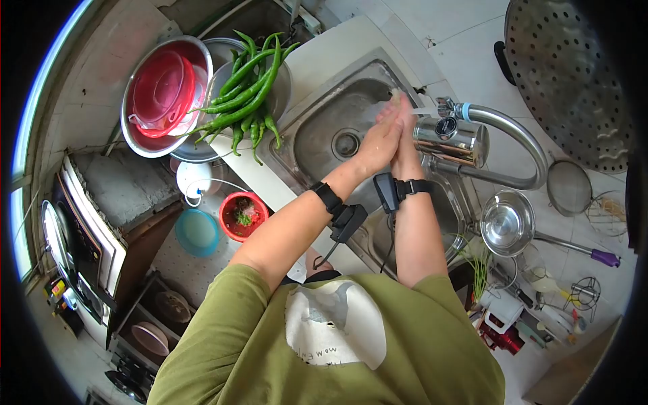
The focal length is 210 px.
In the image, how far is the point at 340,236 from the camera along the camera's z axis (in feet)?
1.07

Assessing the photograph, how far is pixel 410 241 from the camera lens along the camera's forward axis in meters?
0.34

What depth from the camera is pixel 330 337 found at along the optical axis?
198 mm

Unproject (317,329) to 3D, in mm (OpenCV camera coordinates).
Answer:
(-13, 150, 212)

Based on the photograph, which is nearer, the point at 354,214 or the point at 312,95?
the point at 354,214

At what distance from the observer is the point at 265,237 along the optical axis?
0.28m

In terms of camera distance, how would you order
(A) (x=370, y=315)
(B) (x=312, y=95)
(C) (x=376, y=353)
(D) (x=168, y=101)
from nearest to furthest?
(C) (x=376, y=353), (A) (x=370, y=315), (B) (x=312, y=95), (D) (x=168, y=101)

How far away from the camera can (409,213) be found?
1.126ft

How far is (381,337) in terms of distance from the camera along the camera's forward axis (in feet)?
0.70

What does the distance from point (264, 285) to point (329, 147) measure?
0.48m

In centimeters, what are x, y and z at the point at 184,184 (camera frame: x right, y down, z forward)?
(-69.2, -8.7, 82.8)

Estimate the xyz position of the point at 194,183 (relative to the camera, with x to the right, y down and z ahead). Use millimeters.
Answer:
(-633, -90, 837)

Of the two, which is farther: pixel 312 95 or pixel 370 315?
pixel 312 95

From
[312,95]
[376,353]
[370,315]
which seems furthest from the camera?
[312,95]

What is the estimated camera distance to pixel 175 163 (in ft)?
3.42

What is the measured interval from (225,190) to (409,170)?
115.2 cm

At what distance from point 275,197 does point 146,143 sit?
0.56 m

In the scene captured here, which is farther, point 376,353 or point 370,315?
point 370,315

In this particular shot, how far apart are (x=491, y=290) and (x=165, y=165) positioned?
1.99 meters

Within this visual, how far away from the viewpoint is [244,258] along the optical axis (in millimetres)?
261

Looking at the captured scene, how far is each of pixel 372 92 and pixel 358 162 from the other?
317mm

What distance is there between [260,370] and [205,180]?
91.4 cm

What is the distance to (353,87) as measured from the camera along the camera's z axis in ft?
1.77
